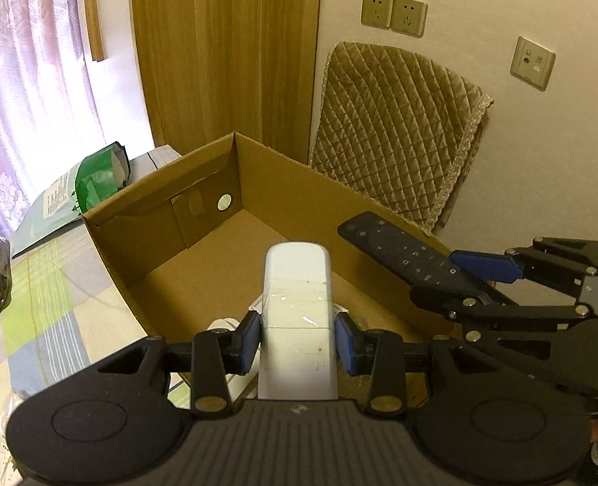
Q: What's the distance to point 327,381 from the camera position?
A: 25.3 centimetres
B: 13.2 centimetres
A: B
Q: What's the distance to point 286,159 from the camera position?
A: 31.2 centimetres
B: 22.2 centimetres
C: 15.7 centimetres
A: A
Q: What's the distance to point 423,147 from the camera position?
A: 126.4 centimetres
B: 59.7 centimetres
A: B
Q: What's the distance to point 123,444 from the camera position?
A: 4.1 centimetres
B: 2.5 centimetres
A: A
Q: What's the distance to point 451,145 from the camera position?
A: 109.6 centimetres
B: 53.9 centimetres
A: B
Q: What's the distance to point 434,262 from the camera position?
A: 9.2 centimetres
B: 19.0 centimetres
C: 39.3 centimetres
A: B
Q: Let me know the depth of point 293,127.
A: 87.1 centimetres
B: 41.7 centimetres
A: A
